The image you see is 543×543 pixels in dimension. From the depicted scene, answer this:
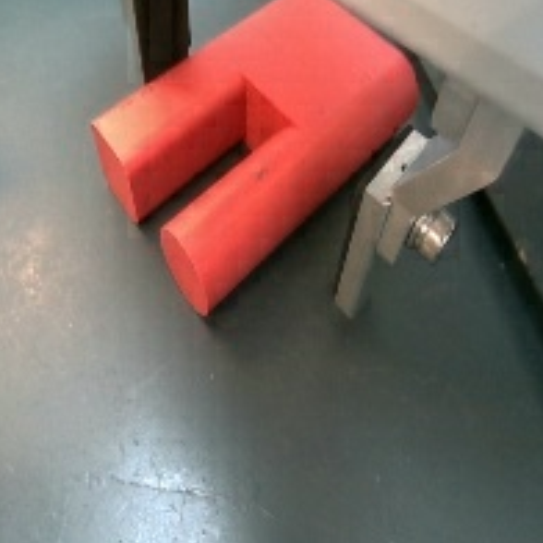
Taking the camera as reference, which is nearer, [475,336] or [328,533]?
[328,533]

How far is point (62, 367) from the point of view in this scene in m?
0.125

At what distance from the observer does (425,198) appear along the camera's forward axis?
110 millimetres

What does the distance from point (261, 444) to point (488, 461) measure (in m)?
0.062

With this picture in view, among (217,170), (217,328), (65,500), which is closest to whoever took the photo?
(65,500)

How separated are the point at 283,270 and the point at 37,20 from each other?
157 millimetres

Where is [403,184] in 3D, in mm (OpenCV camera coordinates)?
(33, -17, 113)

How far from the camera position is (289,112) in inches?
5.63

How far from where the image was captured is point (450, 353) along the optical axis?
0.448 feet

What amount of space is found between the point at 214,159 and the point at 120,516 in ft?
0.314

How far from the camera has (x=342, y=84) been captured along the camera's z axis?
0.150 metres

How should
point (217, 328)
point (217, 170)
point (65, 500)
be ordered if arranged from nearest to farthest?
point (65, 500)
point (217, 328)
point (217, 170)

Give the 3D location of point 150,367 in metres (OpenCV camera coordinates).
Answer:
(-0.036, 0.022, 0.128)

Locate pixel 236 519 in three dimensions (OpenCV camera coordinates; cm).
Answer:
(-0.9, 4.8, 11.2)

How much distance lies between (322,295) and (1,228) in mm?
114

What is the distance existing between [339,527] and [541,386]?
0.227ft

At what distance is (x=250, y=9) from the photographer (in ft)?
0.684

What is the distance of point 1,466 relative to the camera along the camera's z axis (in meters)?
0.112

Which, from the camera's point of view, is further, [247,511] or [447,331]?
[447,331]

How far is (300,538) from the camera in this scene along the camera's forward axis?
0.365ft

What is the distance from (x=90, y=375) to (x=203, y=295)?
39 millimetres

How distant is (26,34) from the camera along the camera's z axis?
0.192m

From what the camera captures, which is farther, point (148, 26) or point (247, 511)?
point (148, 26)
